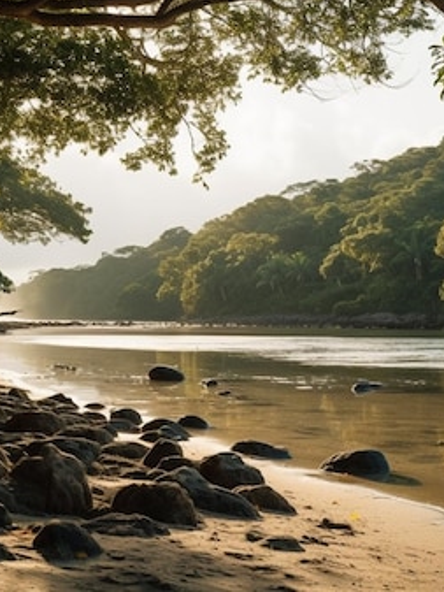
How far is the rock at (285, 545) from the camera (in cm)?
493.9
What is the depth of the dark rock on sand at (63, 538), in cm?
418.8
